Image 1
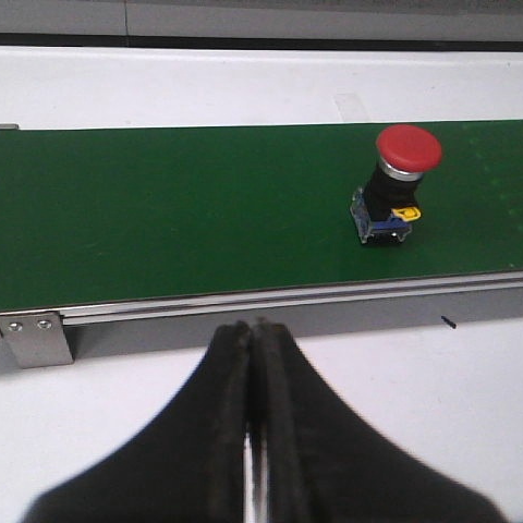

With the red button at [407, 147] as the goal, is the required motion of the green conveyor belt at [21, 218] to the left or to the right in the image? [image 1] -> right
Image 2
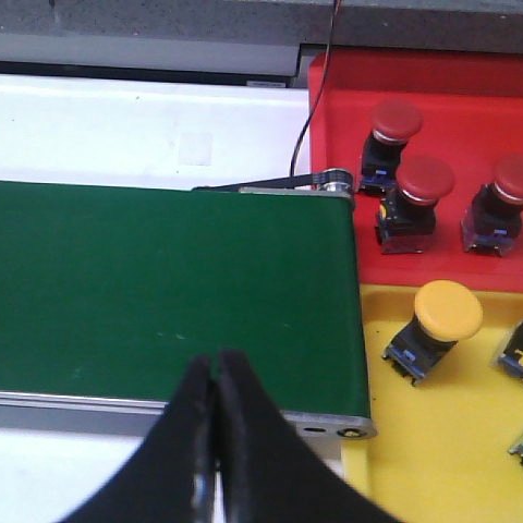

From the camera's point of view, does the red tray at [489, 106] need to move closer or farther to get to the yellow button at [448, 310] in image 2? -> closer
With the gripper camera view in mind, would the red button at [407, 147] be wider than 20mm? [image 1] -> yes
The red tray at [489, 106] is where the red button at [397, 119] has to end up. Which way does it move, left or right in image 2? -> right
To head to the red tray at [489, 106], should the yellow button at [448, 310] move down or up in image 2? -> up
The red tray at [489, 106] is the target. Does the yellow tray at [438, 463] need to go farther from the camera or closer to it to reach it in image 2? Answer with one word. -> farther
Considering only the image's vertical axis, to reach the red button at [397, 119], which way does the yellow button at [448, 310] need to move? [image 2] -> up
